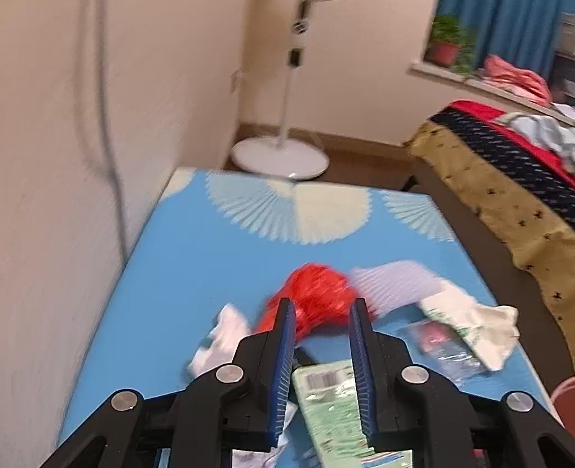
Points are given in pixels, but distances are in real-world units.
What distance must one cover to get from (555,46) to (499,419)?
281.9 centimetres

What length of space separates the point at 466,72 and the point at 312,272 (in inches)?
70.33

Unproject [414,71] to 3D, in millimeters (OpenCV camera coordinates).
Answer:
(568, -741, 1388)

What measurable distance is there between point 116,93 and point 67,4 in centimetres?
12.7

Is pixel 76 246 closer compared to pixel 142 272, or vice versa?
pixel 76 246

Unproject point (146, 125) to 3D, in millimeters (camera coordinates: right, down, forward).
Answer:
(-178, -132, 394)

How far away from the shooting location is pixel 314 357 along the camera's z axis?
31.8 cm

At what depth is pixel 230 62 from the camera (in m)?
0.992

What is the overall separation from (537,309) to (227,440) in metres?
0.702

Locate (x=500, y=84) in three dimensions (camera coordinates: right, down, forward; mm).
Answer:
(1124, -798, 1477)

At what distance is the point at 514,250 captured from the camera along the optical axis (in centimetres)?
62.7

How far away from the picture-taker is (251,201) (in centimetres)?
51.9

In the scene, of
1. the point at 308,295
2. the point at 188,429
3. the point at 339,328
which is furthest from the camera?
the point at 339,328

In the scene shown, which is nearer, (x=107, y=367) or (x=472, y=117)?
(x=107, y=367)

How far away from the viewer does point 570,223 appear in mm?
484

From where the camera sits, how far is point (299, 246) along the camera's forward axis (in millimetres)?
455

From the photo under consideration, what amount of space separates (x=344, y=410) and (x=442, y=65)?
1.841 m

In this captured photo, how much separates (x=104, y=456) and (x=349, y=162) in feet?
5.065

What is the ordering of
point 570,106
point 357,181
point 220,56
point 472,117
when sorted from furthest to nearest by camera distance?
point 570,106
point 357,181
point 472,117
point 220,56

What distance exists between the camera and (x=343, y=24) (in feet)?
4.119

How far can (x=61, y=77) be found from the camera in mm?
188

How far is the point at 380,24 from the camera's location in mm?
1254

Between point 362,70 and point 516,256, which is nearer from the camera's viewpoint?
point 516,256
